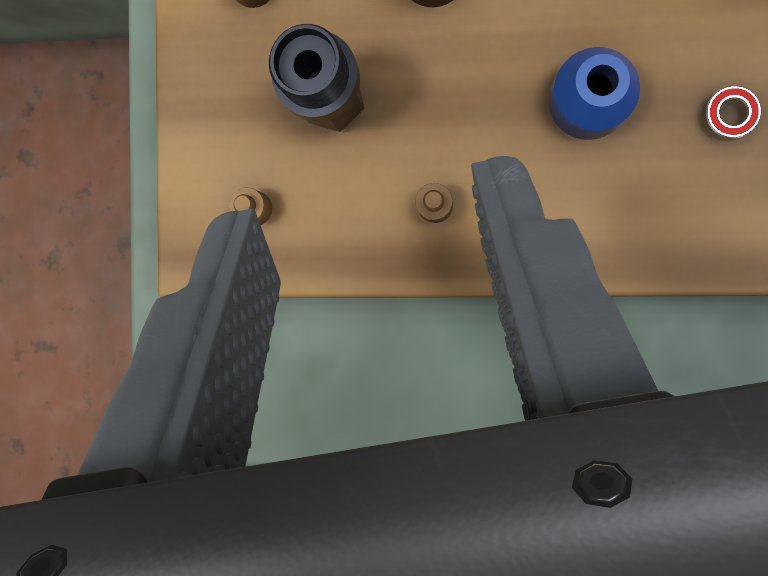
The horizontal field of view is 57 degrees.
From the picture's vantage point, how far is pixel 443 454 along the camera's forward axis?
65 millimetres

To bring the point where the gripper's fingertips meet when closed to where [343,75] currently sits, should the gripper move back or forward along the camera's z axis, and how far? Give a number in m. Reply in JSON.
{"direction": "forward", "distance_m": 0.043}

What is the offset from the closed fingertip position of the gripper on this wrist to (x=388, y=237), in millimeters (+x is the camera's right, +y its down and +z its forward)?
(4, -3, 78)

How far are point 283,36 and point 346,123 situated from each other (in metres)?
0.043

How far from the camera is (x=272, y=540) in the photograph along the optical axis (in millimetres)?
61

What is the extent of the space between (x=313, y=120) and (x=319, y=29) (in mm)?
27

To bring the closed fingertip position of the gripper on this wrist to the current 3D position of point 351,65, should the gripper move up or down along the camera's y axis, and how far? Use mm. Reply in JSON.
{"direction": "up", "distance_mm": 50}

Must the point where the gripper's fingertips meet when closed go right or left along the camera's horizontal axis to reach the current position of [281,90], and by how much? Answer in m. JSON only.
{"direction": "left", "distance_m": 0.025}

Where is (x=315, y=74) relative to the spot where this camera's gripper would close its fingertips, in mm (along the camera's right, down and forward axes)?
(-18, -51, 60)

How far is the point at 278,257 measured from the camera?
23.4cm

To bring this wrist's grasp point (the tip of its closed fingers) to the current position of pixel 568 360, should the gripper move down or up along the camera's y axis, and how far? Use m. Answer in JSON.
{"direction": "down", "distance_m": 0.023}

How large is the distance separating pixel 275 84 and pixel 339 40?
2.2cm

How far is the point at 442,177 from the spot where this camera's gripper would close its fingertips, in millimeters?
82

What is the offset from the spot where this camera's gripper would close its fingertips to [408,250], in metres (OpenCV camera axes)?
(0.011, 0.001, 0.077)

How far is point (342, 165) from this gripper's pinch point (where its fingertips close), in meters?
0.084

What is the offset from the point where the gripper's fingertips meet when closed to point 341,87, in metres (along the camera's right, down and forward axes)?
(-0.009, -0.043, 0.046)

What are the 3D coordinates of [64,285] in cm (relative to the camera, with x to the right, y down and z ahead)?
(-52.6, -0.4, 115.7)

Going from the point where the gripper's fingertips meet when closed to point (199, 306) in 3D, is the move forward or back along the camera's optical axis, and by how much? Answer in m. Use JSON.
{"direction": "back", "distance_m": 0.033}

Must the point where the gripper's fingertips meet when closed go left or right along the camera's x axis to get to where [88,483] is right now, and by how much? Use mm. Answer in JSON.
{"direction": "left", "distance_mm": 33}

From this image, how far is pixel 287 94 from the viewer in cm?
19.2
